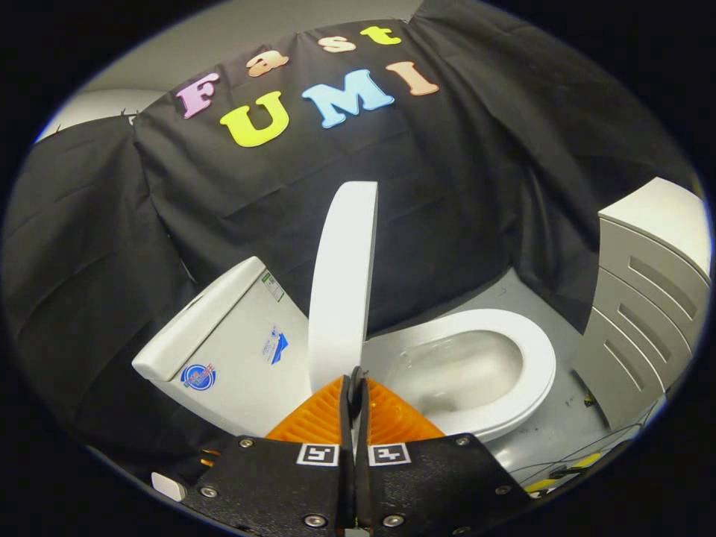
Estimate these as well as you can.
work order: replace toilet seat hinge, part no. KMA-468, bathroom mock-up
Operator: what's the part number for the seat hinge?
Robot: the part number is KMA-468.
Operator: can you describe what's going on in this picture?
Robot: a gripper with black and orange parts is reaching toward a white toilet, with its lid standing up. behind it hangs black fabric with colorful letters on it, and there's a set of pale drawers off to the right. the view is round and warped, like it's through a fisheye lens.
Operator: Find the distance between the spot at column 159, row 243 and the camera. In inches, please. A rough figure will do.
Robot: 33
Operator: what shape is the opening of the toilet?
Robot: a rounded oval
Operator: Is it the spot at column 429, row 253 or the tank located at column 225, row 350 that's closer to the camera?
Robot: tank located at column 225, row 350
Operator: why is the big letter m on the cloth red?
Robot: it's not red, the m is light blue.
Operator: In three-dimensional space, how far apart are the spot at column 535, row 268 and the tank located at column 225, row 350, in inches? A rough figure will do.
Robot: 50
